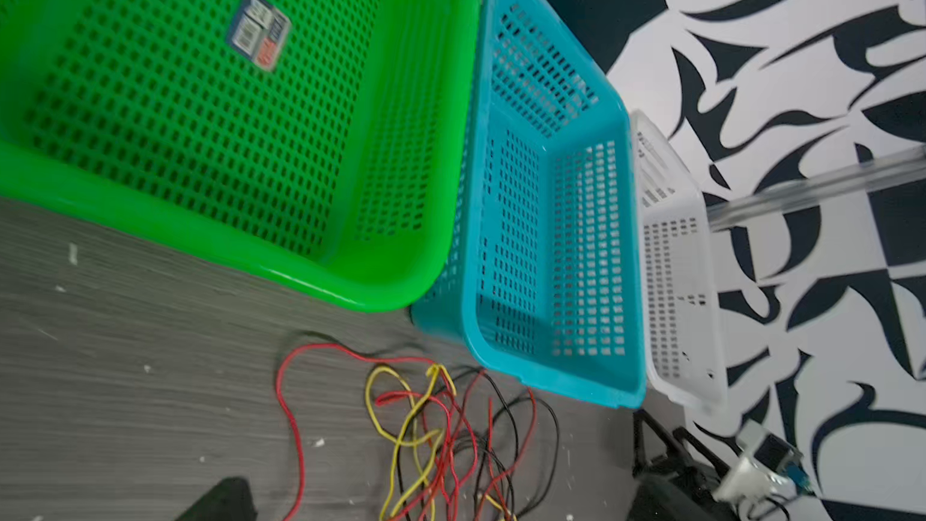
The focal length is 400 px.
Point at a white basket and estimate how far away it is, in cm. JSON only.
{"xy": [681, 307], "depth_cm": 63.5}
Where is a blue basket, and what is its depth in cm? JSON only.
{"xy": [532, 294], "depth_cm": 47.1}
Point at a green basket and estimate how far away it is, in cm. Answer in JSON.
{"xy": [48, 69], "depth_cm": 21.1}
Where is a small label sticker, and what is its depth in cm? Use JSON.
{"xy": [260, 26], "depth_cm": 29.6}
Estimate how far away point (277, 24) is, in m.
0.306
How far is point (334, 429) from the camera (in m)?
0.288
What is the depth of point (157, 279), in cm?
23.2
